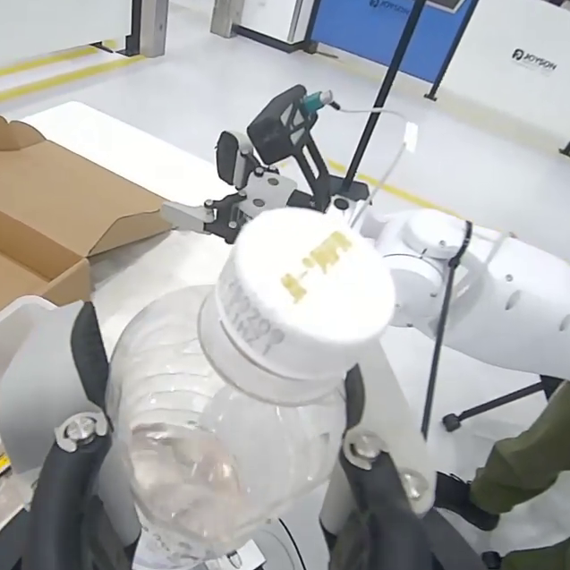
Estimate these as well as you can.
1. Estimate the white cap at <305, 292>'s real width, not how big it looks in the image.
3.1 centimetres
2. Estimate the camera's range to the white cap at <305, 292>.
7.8 centimetres
